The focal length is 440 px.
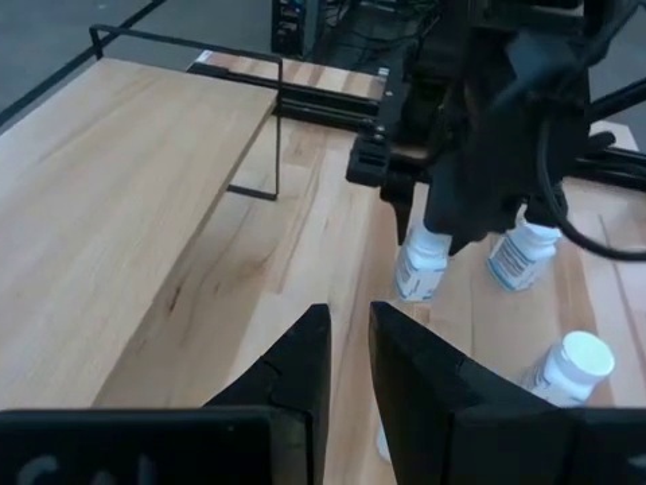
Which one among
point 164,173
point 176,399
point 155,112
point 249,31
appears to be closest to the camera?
point 164,173

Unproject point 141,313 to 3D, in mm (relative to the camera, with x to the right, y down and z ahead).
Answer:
(-108, 42, 256)

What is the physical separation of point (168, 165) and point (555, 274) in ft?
1.443

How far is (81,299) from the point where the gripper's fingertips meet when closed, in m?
0.213

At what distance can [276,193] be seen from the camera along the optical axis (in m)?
0.558

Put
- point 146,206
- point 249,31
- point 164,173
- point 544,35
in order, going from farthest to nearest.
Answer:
point 249,31 → point 164,173 → point 146,206 → point 544,35

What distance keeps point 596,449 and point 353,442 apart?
357 millimetres

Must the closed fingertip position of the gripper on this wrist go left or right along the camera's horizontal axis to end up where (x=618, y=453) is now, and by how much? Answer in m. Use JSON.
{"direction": "right", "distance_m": 0.018}

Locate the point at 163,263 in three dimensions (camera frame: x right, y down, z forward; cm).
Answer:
(-10.5, 1.4, 28.2)

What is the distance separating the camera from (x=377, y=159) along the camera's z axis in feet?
1.207

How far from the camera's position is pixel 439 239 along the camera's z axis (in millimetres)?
410

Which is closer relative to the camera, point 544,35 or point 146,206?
point 544,35

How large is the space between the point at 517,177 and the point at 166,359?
0.325 m

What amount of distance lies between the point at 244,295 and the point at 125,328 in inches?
8.00

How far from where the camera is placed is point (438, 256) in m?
0.416

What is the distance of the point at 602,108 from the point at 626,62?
318.6 cm

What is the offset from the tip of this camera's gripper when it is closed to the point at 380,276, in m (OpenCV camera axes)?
(0.056, 0.018, 0.374)

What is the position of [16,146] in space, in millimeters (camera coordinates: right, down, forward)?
(-251, -79, 346)

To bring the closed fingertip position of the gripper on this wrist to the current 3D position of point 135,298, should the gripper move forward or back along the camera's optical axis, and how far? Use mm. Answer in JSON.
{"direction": "forward", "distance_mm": 153}

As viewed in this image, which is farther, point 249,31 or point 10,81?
point 249,31

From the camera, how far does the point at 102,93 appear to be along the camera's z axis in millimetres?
408

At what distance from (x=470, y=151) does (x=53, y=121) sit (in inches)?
13.59

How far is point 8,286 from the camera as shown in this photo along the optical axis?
25.7 centimetres

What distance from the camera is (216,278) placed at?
0.461 meters

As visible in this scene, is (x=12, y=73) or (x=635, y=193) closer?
(x=635, y=193)

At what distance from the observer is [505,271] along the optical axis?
484mm

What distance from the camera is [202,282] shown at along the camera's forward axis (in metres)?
0.455
